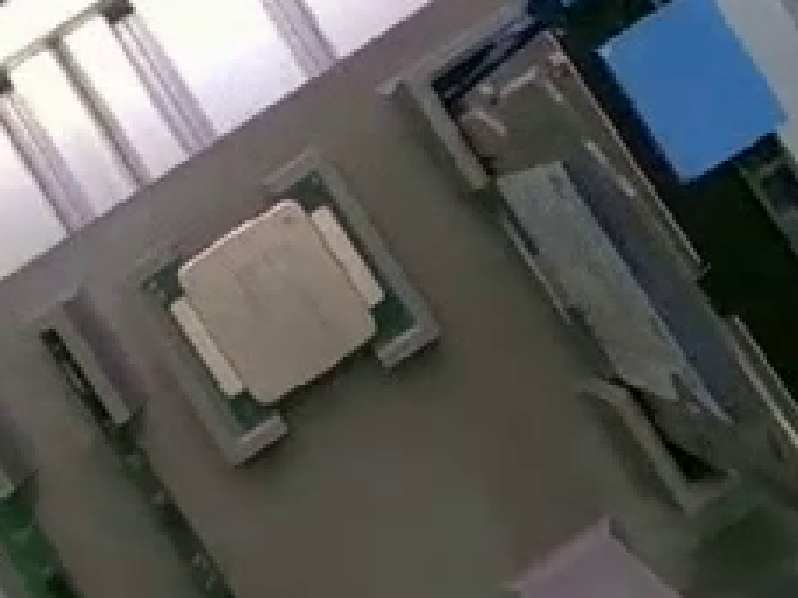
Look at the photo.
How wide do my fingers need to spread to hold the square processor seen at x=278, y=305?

4.8 cm

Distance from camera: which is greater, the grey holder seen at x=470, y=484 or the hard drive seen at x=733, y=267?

the grey holder

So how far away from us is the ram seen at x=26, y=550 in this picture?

35.7 cm

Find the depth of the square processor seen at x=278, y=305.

35.9 cm

